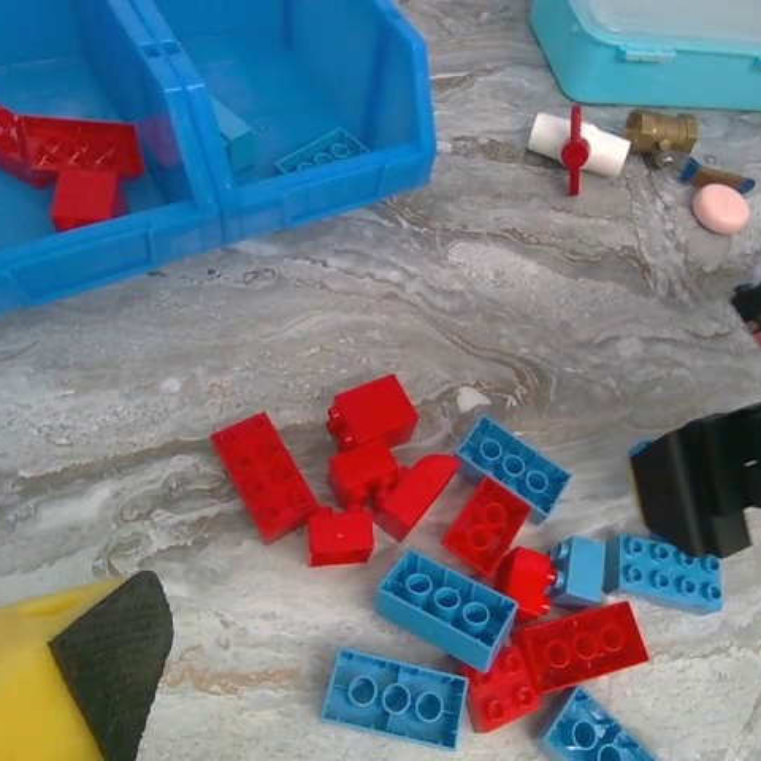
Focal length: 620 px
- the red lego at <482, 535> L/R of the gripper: right
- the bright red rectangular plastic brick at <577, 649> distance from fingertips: 260 mm
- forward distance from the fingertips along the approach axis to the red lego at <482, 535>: 201 mm
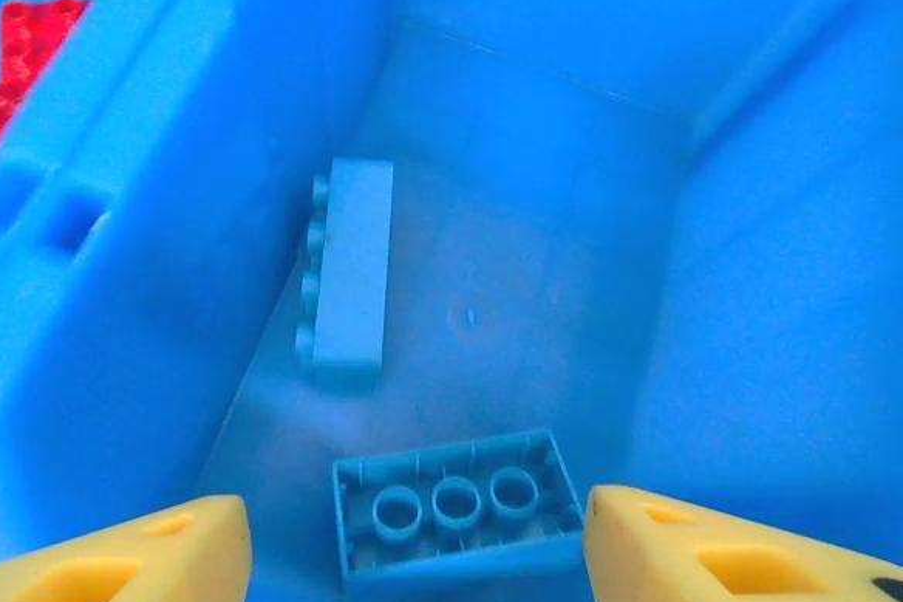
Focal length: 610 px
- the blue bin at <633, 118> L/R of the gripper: right
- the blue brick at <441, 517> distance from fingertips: 68 mm
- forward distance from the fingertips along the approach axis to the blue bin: 174 mm
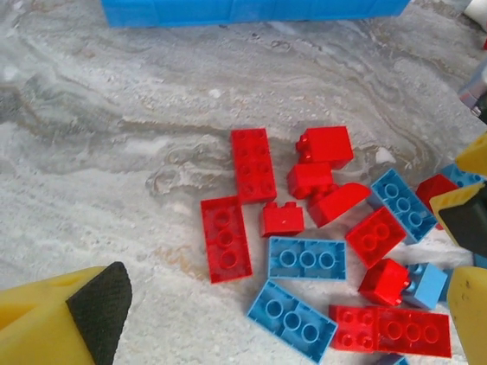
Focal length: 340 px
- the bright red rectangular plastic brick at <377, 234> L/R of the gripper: right
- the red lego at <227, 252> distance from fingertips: 175 mm
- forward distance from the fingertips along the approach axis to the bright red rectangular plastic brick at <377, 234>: 166 mm
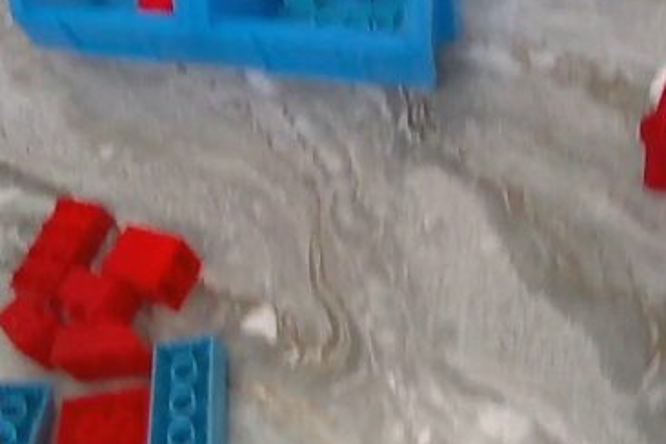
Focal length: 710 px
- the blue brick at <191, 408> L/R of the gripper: left
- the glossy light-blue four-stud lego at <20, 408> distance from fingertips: 319 mm
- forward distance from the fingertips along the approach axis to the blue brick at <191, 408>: 186 mm
